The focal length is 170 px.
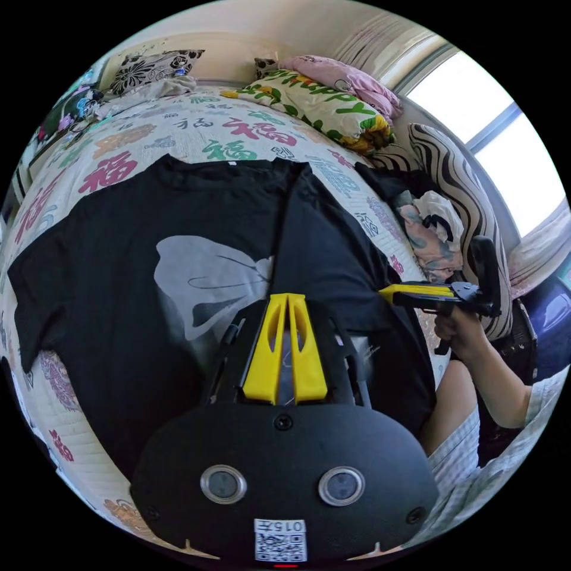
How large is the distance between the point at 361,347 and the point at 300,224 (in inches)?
8.95

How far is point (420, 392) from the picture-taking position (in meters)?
0.274

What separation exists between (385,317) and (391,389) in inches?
5.57

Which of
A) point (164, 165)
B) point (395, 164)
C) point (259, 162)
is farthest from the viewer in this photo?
point (395, 164)

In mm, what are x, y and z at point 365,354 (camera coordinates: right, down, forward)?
(128, 103, 248)

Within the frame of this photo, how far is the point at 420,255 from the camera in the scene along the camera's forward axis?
505mm

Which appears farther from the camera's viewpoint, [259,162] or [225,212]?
[259,162]

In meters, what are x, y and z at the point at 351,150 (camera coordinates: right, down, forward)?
(0.396, -0.885, 0.776)

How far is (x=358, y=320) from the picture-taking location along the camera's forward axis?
0.255m

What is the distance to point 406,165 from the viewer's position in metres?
0.682

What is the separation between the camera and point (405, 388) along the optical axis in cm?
26.1

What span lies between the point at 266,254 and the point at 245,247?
0.031 m

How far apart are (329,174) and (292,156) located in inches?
5.12

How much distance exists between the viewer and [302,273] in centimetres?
24.1

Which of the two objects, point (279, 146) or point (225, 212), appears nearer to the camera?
point (225, 212)

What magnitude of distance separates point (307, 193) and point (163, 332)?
33.4 cm

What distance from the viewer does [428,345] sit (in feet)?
1.169

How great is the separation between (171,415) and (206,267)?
18.3 cm

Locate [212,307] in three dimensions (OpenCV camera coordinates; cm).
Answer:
(-9.1, 1.9, 18.7)

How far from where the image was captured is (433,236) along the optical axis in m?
0.473

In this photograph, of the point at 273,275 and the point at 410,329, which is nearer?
the point at 273,275

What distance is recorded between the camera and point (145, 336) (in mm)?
143

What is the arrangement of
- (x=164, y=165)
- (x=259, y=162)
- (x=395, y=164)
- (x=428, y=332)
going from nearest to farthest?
(x=164, y=165) → (x=259, y=162) → (x=428, y=332) → (x=395, y=164)
